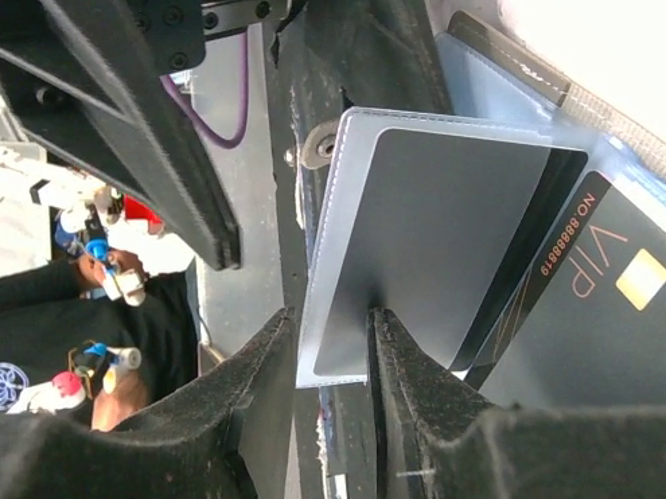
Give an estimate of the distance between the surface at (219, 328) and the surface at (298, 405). 0.298 m
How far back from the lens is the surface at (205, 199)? 0.114 m
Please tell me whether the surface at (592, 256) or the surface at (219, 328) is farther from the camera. the surface at (219, 328)
